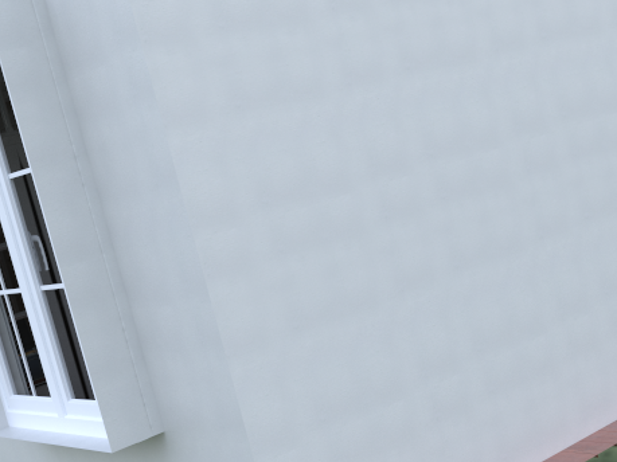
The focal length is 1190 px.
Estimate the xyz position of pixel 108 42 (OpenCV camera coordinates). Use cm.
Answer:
(-80, -76, 483)

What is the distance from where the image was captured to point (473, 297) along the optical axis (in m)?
5.50

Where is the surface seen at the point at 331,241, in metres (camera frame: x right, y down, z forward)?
(0.10, 0.04, 5.06)

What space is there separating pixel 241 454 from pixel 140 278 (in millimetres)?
883

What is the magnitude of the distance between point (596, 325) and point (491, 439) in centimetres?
92

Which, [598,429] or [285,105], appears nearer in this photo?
[285,105]

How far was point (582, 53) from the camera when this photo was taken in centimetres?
607

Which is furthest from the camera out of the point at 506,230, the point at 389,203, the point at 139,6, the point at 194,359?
the point at 506,230

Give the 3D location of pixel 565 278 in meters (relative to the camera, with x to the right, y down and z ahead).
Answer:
(1.28, 0.24, 5.87)

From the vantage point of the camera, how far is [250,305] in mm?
4805

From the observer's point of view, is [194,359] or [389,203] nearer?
[194,359]

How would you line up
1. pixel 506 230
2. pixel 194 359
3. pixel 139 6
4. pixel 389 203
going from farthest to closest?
pixel 506 230, pixel 389 203, pixel 194 359, pixel 139 6

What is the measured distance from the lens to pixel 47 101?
16.9ft

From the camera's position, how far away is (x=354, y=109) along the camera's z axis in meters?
5.19

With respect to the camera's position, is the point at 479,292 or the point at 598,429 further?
the point at 598,429

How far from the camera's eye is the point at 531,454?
5.63m

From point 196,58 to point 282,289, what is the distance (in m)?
0.99

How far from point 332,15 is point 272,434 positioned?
1.81 meters

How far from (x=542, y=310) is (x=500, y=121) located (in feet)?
3.10

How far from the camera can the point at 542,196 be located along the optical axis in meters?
5.82

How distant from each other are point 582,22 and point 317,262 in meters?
2.13

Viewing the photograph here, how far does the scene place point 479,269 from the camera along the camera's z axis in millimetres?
5538

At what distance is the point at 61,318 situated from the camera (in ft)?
24.5
